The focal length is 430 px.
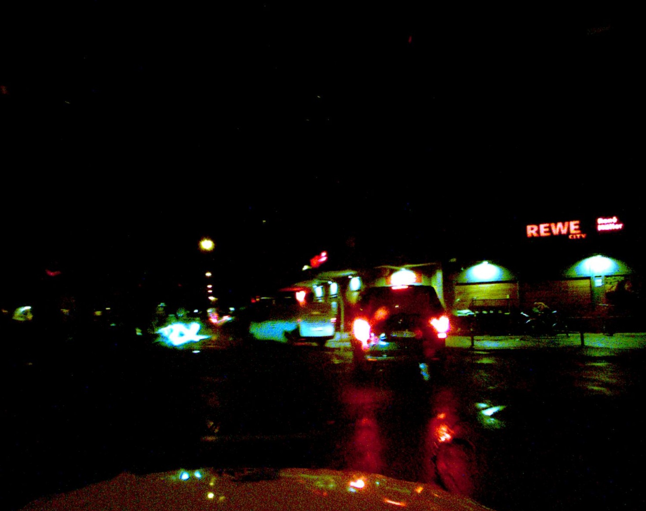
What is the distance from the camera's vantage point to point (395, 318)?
30.4 feet

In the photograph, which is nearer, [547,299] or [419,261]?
[547,299]

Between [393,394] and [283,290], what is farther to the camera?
[283,290]

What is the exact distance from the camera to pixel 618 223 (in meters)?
21.2

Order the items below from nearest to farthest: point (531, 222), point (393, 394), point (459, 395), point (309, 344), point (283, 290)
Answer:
point (459, 395), point (393, 394), point (309, 344), point (531, 222), point (283, 290)

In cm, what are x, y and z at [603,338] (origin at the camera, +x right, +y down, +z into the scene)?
(1004, 310, 1765)

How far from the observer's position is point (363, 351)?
30.1ft

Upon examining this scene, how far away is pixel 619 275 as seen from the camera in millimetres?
20772

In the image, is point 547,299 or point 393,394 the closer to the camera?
point 393,394

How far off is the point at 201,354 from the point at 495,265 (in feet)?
48.2

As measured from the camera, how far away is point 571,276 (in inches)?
827

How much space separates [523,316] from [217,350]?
14171 mm

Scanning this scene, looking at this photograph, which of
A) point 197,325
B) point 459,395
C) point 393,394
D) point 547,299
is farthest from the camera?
point 197,325

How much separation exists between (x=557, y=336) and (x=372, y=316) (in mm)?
13370

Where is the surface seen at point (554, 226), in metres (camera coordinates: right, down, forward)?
(9.05, -1.04, 19.51)

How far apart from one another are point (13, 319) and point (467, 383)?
2899 cm

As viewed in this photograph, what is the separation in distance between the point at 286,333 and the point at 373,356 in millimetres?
8714

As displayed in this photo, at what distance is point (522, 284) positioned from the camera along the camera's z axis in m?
21.3

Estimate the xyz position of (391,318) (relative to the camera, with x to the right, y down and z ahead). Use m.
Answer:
(1.38, 1.31, 9.24)

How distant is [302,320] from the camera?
16.9m

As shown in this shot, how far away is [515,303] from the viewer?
837 inches

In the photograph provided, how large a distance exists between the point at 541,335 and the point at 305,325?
981cm

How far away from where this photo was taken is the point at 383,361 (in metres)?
9.11
